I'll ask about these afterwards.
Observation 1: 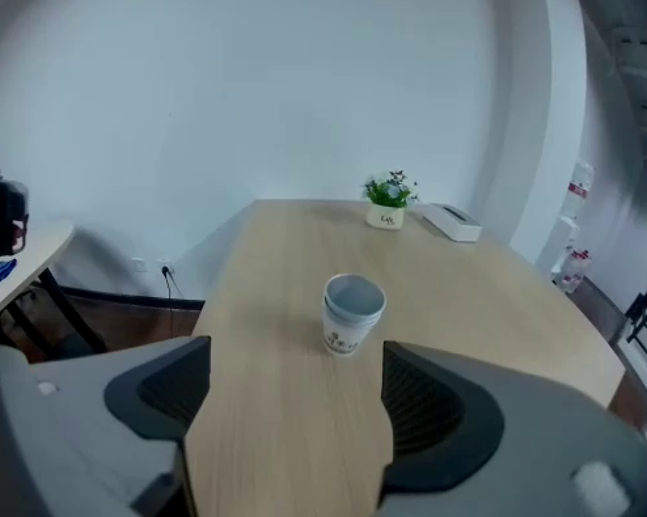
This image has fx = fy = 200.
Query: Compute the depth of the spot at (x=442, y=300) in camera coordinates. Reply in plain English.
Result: Looks like 0.397 m.
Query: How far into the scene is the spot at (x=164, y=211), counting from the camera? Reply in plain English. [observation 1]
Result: About 0.725 m.
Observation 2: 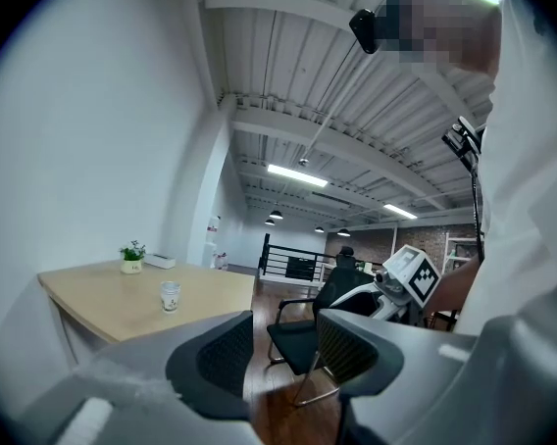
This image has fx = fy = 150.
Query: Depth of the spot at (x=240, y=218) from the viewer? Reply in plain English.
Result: Around 4.225 m.
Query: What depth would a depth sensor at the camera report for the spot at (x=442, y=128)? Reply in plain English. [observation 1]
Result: The camera is 0.695 m from the spot at (x=442, y=128).
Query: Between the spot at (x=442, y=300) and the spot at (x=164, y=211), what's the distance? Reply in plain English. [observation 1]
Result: Roughly 1.084 m in a straight line.
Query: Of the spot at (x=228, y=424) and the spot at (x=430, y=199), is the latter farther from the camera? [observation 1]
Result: Yep.
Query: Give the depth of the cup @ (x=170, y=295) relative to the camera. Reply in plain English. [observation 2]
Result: Estimated at 0.426 m.
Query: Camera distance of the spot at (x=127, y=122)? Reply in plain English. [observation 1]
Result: Around 0.474 m.
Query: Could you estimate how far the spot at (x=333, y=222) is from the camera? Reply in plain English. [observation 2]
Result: 4.712 m, roughly.
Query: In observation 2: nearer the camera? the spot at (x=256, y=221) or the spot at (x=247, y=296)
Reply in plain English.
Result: the spot at (x=247, y=296)
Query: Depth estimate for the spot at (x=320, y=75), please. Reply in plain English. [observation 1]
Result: About 0.547 m.
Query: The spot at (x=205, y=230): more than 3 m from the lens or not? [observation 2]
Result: Nope.
